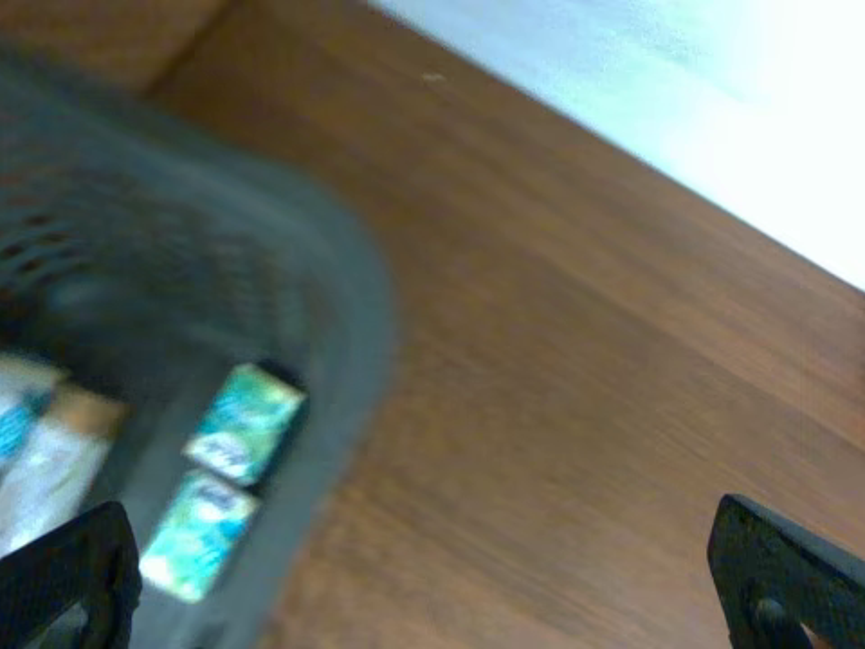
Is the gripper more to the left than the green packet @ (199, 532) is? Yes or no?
No

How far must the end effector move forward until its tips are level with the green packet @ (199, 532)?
It's 23.4 centimeters.

